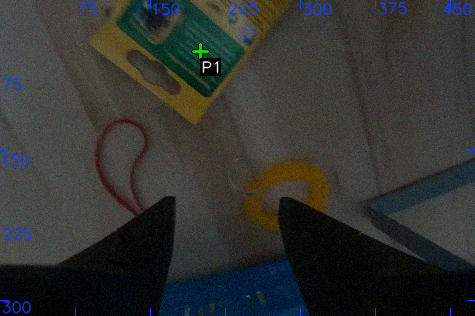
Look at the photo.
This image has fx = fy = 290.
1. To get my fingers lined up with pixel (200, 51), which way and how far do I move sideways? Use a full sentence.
In the left-right direction, pixel (200, 51) is displaced from the claw by 0.4 inches to the left.
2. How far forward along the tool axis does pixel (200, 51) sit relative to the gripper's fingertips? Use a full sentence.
Projected onto the approach axis, the distance from the fingertips to pixel (200, 51) comes to 2.7 inches.
